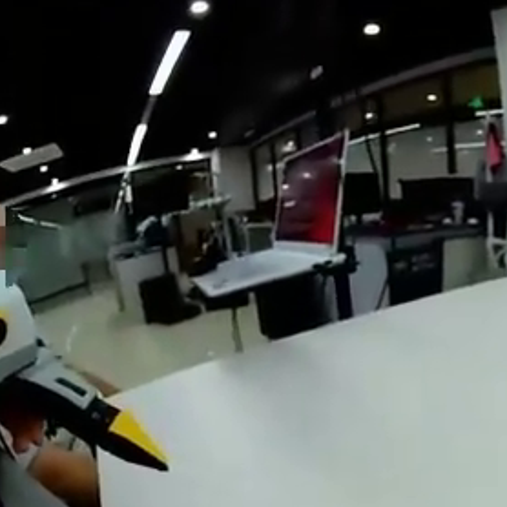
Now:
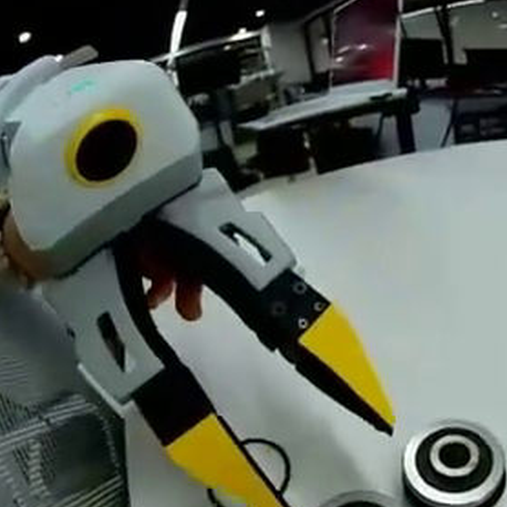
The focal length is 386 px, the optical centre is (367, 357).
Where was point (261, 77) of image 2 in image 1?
[208, 205]
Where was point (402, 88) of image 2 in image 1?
[341, 251]
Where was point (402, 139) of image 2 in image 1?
[339, 300]
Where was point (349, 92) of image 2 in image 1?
[292, 249]
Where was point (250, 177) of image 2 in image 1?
[192, 308]
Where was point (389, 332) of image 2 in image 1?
out of view
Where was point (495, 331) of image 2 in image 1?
out of view
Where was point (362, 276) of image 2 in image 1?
[309, 469]
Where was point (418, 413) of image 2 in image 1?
out of view
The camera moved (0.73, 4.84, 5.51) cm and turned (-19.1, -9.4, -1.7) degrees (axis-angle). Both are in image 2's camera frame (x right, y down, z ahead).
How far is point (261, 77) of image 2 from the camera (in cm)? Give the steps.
Same point in image 1: (208, 205)
Lens distortion: too large to triangulate
Depth by eye: about 320.2 cm
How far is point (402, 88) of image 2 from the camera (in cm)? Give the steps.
Same point in image 1: (341, 251)
Lens distortion: too large to triangulate
Depth by eye: about 54.2 cm
